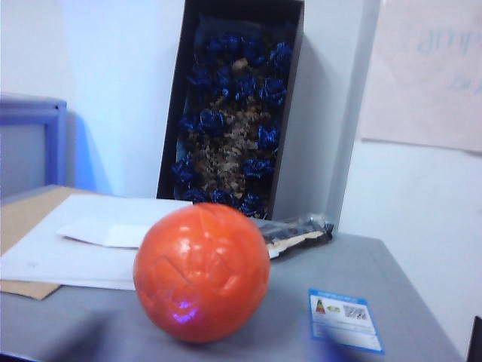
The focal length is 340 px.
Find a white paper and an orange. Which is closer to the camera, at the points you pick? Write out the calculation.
White paper: pixel (44, 256), depth ≈ 26.4 cm
Orange: pixel (201, 264), depth ≈ 16.8 cm
Depths: 16.8 < 26.4
Closer: orange
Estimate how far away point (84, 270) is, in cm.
25.2
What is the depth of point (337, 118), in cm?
69.5
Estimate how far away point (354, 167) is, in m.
0.527
